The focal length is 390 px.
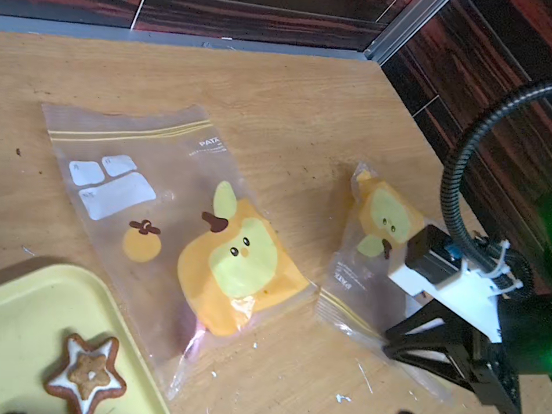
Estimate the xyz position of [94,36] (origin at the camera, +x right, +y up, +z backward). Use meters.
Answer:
(-0.188, 0.166, -0.378)

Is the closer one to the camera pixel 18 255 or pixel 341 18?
pixel 18 255

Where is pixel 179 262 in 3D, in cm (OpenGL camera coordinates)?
(-7.4, -4.0, -28.6)

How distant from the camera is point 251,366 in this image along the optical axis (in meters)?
0.32

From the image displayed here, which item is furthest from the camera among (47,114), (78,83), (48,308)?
(78,83)

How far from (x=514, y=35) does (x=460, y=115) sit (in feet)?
0.41

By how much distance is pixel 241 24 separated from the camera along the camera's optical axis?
0.53 m

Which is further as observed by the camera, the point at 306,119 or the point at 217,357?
the point at 306,119

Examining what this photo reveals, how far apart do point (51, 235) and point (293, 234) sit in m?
0.24

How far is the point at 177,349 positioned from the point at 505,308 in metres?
0.26

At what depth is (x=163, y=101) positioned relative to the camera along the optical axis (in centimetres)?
39.3

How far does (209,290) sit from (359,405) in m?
0.18

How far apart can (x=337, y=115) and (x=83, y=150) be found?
384 mm

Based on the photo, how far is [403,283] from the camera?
1.148ft

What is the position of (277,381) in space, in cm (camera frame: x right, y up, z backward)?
(-0.1, -13.5, -32.8)

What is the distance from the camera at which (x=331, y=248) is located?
447 mm

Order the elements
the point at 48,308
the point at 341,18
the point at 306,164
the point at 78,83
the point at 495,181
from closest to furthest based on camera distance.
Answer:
the point at 48,308, the point at 78,83, the point at 306,164, the point at 341,18, the point at 495,181

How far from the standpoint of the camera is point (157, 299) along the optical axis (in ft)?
0.95

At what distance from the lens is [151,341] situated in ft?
0.90

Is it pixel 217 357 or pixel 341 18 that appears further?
pixel 341 18

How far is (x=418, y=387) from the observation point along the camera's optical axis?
429 millimetres

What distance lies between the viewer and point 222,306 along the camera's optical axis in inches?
11.24

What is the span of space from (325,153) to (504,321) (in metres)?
0.26
